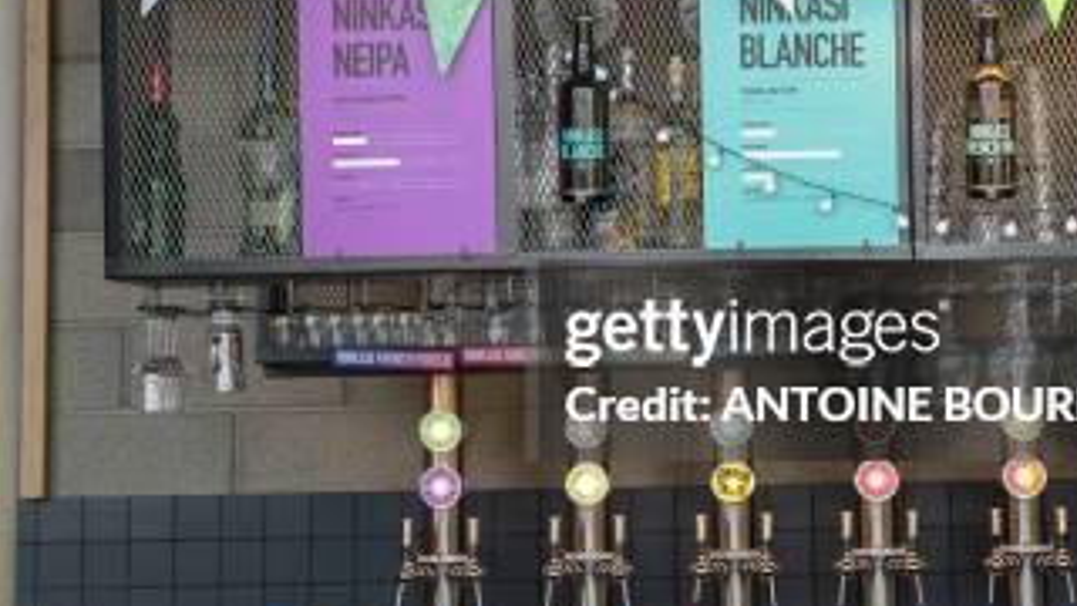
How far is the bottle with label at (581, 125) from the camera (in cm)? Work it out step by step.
Edges: (584, 17), (583, 211)
True size ≈ 32.1 cm
Size in pixels = √((584 - 583)² + (211 - 17)²) = 194 px
Focal length ≈ 3380 px
Distance from the camera = focal length · true size / size in pixels = 3380 · 32.1 / 194 = 559.3 cm
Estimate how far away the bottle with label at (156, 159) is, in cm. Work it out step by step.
Edges: (155, 54), (154, 264)
True size ≈ 34.9 cm
Size in pixels = √((155 - 154)² + (264 - 54)²) = 210 px
Distance from the camera = focal length · true size / size in pixels = 3380 · 34.9 / 210 = 561.7 cm
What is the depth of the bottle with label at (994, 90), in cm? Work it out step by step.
Edges: (989, 0), (989, 204)
True size ≈ 34.0 cm
Size in pixels = 204 - 0 = 204 px
Distance from the camera = focal length · true size / size in pixels = 3380 · 34.0 / 204 = 563.3 cm
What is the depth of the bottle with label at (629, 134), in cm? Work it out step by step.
Edges: (631, 46), (630, 250)
True size ≈ 34.0 cm
Size in pixels = √((631 - 630)² + (250 - 46)²) = 204 px
Distance from the camera = focal length · true size / size in pixels = 3380 · 34.0 / 204 = 563.3 cm
